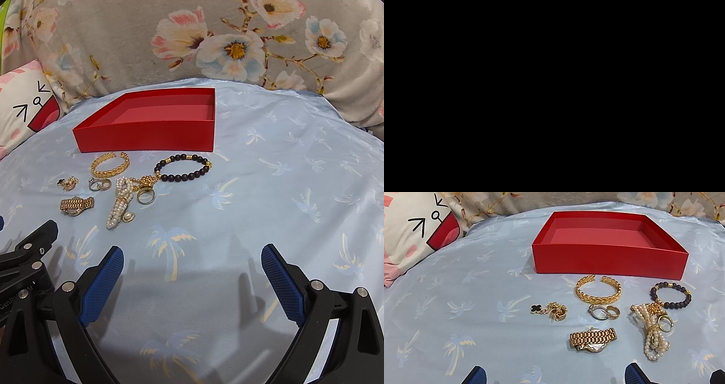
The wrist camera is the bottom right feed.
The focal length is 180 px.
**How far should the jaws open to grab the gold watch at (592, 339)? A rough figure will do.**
2 cm.

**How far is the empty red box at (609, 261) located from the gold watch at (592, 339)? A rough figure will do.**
13 cm.

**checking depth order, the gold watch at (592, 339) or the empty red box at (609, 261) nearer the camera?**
The gold watch.

